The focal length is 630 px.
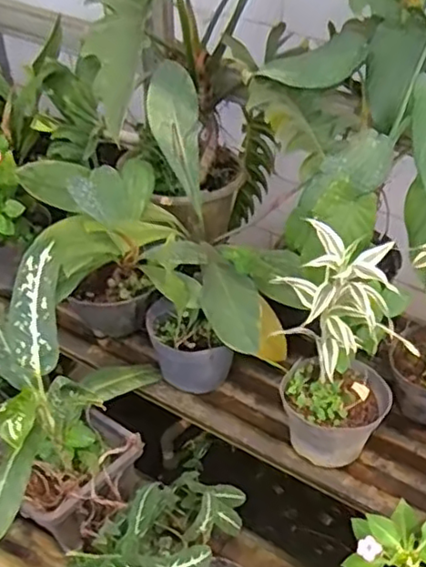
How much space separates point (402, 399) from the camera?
109.7cm

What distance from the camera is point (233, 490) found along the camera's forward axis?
3.659ft

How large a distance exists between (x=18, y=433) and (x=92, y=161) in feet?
2.30

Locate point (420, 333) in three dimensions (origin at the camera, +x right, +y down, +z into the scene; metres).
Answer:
(0.379, 0.092, 1.122)

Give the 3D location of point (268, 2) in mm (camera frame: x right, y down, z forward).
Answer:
(148, -698, 1740)

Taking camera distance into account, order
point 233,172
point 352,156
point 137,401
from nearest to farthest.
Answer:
point 352,156, point 233,172, point 137,401

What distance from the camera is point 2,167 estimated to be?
1.34 m

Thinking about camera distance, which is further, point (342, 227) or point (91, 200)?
point (91, 200)

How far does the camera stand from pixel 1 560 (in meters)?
1.21

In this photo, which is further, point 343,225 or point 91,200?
point 91,200

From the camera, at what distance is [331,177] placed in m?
0.92

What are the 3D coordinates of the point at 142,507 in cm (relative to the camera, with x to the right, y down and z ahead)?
(-11.2, 35.3, 96.1)

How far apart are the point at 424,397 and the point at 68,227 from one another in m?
0.69

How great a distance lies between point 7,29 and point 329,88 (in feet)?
5.15

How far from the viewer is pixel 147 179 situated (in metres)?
1.28

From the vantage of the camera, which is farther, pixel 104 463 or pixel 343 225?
pixel 104 463

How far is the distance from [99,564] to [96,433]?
0.39 m

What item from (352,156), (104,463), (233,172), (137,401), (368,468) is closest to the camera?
(352,156)

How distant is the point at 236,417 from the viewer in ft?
3.74

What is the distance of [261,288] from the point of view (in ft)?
3.61

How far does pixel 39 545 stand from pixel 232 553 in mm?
391

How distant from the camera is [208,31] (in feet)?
4.59

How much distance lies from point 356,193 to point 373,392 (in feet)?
1.09
